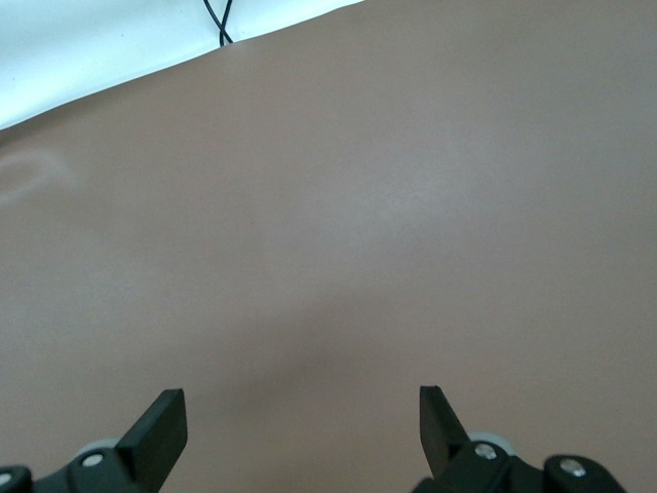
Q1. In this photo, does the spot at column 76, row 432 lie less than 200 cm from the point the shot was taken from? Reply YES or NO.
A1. YES

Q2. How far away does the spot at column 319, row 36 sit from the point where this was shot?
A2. ~63.8 cm

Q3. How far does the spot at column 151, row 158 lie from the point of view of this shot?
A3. ~65.6 cm

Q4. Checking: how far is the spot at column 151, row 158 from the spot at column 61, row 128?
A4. ~16.9 cm

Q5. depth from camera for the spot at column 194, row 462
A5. ~65.2 cm

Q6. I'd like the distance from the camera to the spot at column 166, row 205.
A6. ~65.5 cm

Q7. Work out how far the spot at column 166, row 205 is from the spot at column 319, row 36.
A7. ~37.2 cm

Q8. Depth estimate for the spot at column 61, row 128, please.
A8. ~66.8 cm

